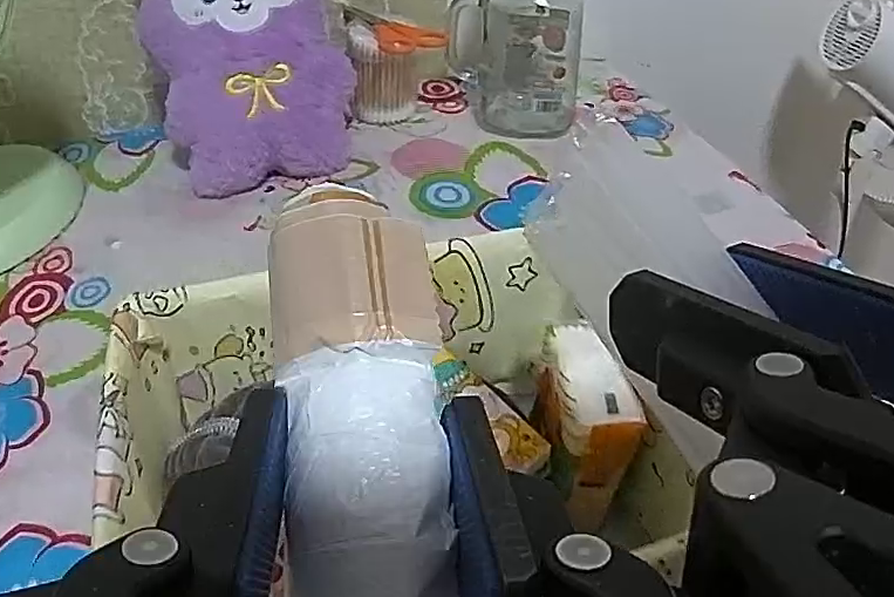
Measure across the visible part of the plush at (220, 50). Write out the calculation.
True span ~ 12.1 cm
Opposite edges: (160, 67), (324, 21)
Span in pixels = sqrt((324 - 160)**2 + (67 - 21)**2) = 170 px
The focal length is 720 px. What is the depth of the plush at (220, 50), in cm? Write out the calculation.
Depth = focal length * true span / span in pixels = 720 * 12.1 / 170 = 51.2 cm
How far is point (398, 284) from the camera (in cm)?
12.4
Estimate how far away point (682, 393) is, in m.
0.10
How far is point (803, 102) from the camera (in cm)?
78.2
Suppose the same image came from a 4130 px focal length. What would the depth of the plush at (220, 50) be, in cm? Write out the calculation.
Depth = focal length * true span / span in pixels = 4130 * 12.1 / 170 = 294.0 cm
